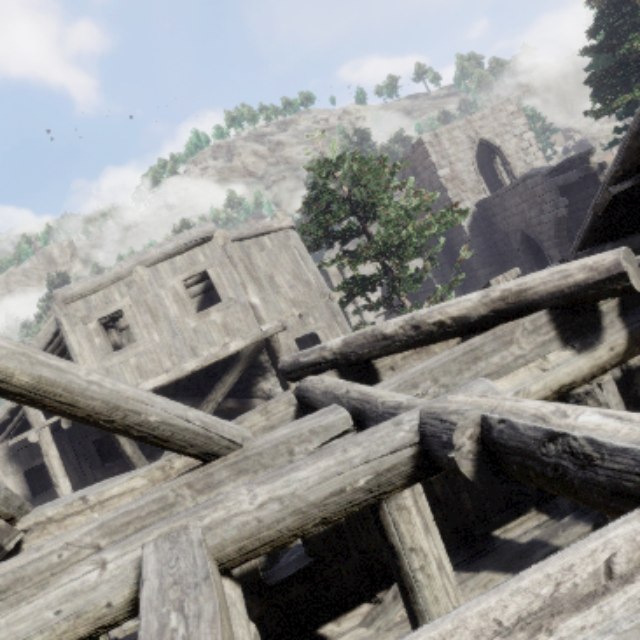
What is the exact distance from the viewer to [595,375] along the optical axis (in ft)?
20.3

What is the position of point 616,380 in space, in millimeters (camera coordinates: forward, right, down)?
(9148, 4363, 886)

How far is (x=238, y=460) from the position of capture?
509 cm

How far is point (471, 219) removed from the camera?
31.4m

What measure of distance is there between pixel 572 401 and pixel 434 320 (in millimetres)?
1630

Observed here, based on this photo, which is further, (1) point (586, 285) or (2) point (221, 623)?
(1) point (586, 285)

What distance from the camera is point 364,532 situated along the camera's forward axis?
8003 millimetres

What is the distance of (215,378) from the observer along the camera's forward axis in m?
15.9

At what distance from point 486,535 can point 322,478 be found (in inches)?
224

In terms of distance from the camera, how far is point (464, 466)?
3.35m

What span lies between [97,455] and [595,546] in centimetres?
1800

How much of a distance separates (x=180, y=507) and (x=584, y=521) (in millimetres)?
5396

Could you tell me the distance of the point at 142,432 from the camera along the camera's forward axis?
4821mm

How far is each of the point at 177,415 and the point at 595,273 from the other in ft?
13.6

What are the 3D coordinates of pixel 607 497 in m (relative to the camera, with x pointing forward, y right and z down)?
(2.45, 1.13, 0.71)

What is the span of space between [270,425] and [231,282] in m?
6.97

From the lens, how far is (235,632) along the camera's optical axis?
2981mm

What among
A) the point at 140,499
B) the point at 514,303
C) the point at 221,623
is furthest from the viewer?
the point at 514,303

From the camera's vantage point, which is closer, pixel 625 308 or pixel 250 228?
pixel 625 308

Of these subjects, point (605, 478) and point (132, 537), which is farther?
point (132, 537)

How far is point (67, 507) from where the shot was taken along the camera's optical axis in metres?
7.03

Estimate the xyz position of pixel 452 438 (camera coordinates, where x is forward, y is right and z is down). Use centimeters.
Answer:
(337, 73, 67)

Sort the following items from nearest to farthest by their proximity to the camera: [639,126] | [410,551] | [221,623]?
[221,623]
[410,551]
[639,126]
